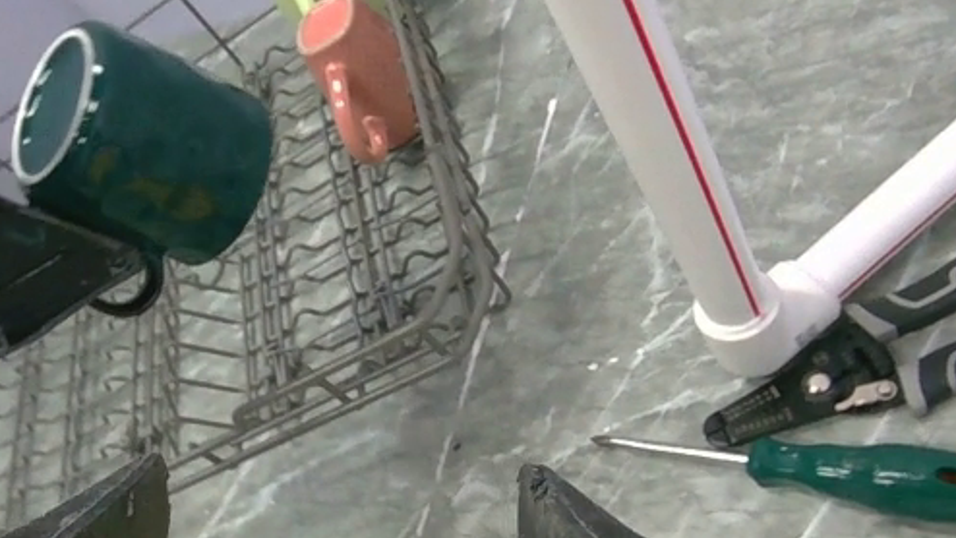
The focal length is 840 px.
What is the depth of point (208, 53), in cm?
78.3
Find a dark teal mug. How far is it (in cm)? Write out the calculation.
Pixel: (140, 138)
Opposite edges: (15, 122), (238, 233)
Size in the image = sqrt((238 - 15)^2 + (233 - 122)^2) = 249 px
Real size: about 10.8 cm
Depth = focal length * real size / size in the image = 840 * 10.8 / 249 = 36.4 cm
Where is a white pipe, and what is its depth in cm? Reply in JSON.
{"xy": [693, 196], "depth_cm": 26.8}
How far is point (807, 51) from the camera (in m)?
0.433
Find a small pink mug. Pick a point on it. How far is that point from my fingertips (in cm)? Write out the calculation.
Where the fingertips would meet: at (336, 481), depth: about 14.9 cm
Small pink mug: at (345, 35), depth: about 50.3 cm
Forward = object depth - fingertip depth = 50.3 - 14.9 = 35.4 cm
Right of the fingertips: about -0.9 cm
Down from the fingertips: about -22.2 cm
Distance = sqrt(forward^2 + right^2 + down^2) = sqrt(35.4^2 + (-0.9)^2 + (-22.2)^2) = 41.8 cm
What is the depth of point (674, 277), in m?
0.417
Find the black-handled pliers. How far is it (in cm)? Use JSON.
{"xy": [846, 378], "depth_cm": 34.2}
